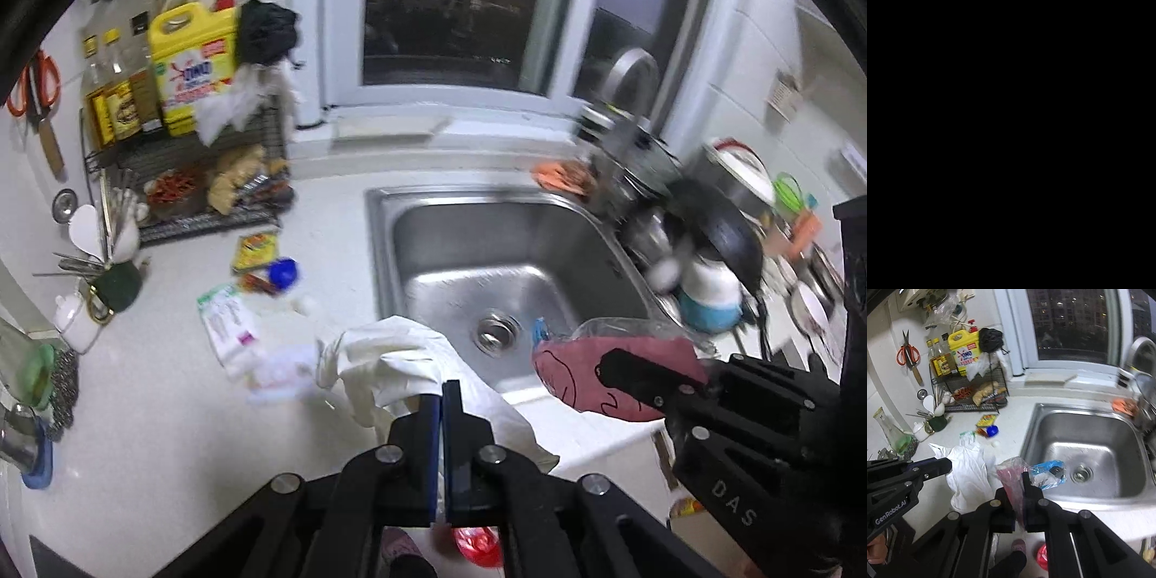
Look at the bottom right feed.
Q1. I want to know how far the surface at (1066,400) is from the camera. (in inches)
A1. 21.4 in.

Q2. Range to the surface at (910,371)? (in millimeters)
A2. 469 mm.

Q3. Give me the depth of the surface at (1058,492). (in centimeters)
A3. Maybe 46.7 cm.

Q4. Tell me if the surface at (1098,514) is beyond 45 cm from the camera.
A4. no

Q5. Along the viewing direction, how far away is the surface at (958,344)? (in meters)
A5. The surface at (958,344) sits about 0.425 m away.

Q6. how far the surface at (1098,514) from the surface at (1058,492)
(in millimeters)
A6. Estimated: 250 mm.

